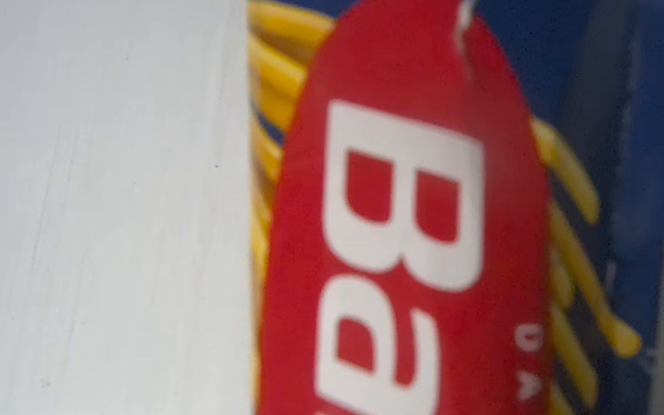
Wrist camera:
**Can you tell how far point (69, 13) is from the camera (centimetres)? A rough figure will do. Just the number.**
24

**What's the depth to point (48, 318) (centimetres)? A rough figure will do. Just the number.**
20

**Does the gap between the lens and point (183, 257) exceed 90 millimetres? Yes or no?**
Yes.

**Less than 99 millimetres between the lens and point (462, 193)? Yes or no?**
Yes.

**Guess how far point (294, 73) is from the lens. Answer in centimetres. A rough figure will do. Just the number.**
6

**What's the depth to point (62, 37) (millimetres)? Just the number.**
234

